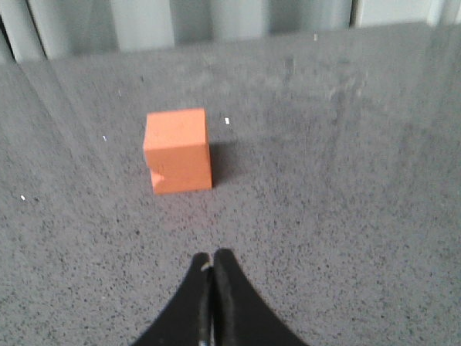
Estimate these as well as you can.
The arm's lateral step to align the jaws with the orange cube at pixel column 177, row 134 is 3.7 centimetres to the left.
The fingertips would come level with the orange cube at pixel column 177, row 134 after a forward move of 25.3 centimetres.
